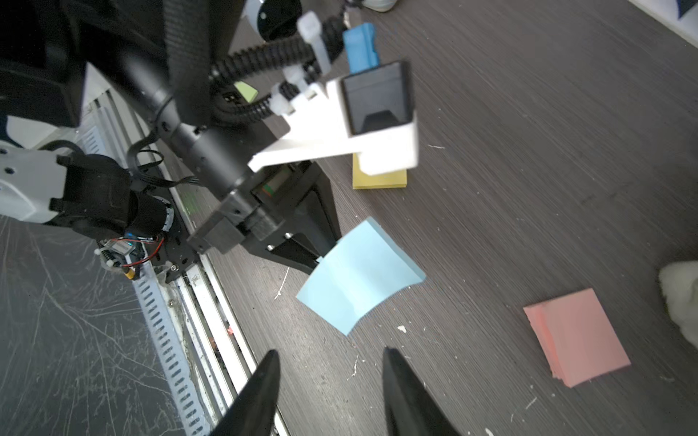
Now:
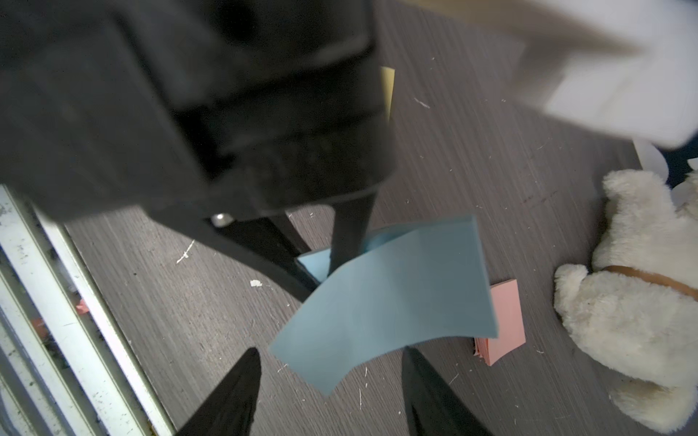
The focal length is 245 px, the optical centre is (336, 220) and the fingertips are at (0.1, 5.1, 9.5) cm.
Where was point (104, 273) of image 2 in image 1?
[239, 308]
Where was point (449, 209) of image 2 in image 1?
[484, 227]
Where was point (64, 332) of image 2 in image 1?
[222, 346]
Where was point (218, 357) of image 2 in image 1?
[304, 366]
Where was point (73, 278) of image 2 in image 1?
[225, 313]
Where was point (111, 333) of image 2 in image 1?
[244, 347]
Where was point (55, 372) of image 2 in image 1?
[219, 371]
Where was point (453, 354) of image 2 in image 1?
[524, 375]
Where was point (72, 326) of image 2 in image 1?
[226, 342]
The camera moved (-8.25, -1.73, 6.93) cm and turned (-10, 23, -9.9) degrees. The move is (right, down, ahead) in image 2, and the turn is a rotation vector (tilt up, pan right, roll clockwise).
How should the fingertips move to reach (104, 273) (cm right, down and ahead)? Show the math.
Same point in image 1: (239, 308)
Lens distortion: small, but non-square pixels can throw off triangulation
Depth by eye: about 21.4 cm
Right of the camera: about -20.4 cm
Down from the camera: about 4.3 cm
From the fingertips = (right, down, depth) - fingertips = (-20.4, 4.3, 21.4) - (0.1, 5.1, 9.5) = (-20.5, -0.8, 11.9) cm
Between the fingers? no
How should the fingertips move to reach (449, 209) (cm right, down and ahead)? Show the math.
Same point in image 1: (484, 227)
Lens distortion: small
Without the rotation = (484, 227) rotated by (10, -23, 9.9) degrees = (372, 200)
Disparity in x = 372 - 449 = -77 px
Pixels from centre = 372 - 336 = 36 px
Depth = (focal length * move right - pixels from centre * move ahead) / disparity = (245 * (-8.25) - 36 * 6.93) / (-77) = (-2021.25 - 249.48) / (-77) = -2270.73 / (-77) = 29.5 cm
Right of the camera = (x - centre x) * depth / focal length = (449 - 336) * 29.5 / 245 = 13.6 cm
Down from the camera = (y - centre y) * depth / focal length = (209 - 220) * 29.5 / 245 = -1.3 cm
From the fingertips = (right, down, depth) - fingertips = (13.6, -1.3, 29.5) - (0.1, 5.1, 9.5) = (13.5, -6.4, 20.0) cm
Between the fingers? no
